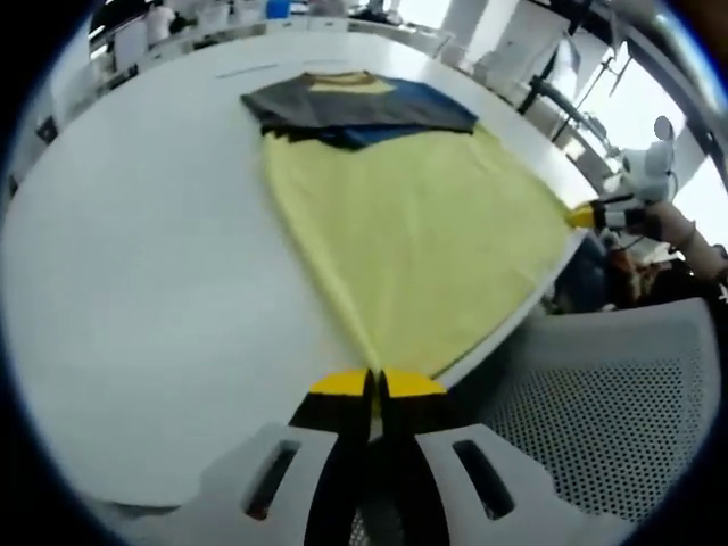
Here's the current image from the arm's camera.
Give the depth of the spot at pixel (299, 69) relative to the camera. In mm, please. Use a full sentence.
Relative to the camera, the spot at pixel (299, 69) sits at a depth of 320 mm.
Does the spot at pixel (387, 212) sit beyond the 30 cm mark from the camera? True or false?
False
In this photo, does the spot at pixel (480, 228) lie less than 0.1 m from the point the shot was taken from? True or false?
False
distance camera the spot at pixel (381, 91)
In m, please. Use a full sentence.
Along the camera's viewing axis, the spot at pixel (381, 91) is 0.300 m out.
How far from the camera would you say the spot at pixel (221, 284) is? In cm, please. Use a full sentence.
In this image, the depth of the spot at pixel (221, 284) is roughly 12.9 cm.
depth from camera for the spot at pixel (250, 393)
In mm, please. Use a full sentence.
The spot at pixel (250, 393) sits 106 mm from the camera.
